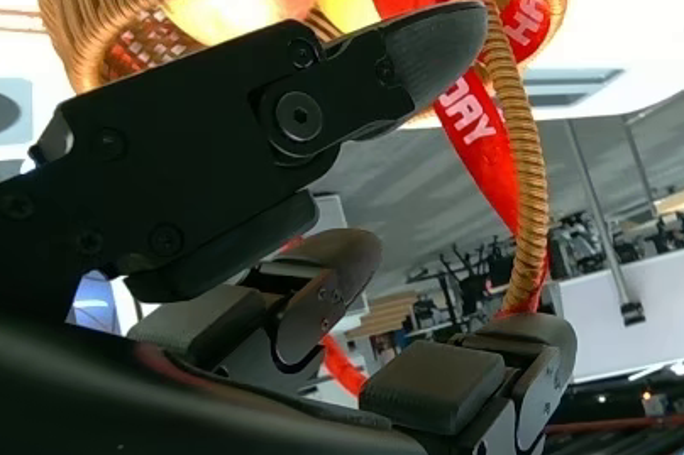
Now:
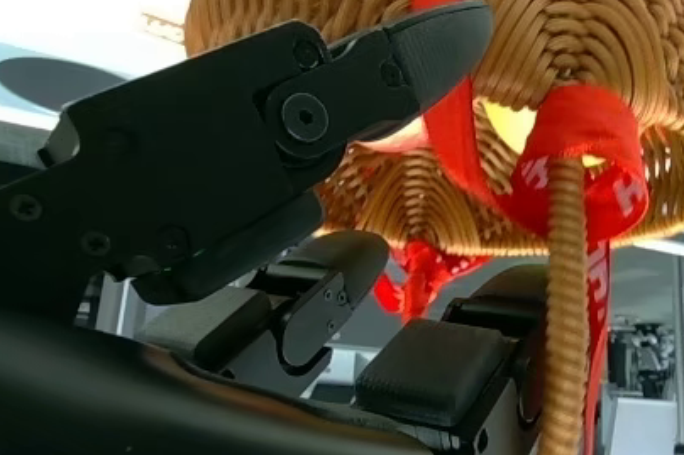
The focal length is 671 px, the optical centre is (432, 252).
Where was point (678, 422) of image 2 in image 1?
[617, 285]
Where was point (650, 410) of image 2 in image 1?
[590, 283]
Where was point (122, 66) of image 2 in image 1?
out of view
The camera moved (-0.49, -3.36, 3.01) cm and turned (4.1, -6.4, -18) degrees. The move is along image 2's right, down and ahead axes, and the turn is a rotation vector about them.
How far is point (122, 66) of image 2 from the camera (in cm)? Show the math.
Match in image 1: out of view, so can't triangulate
Depth ~ 30.6 cm
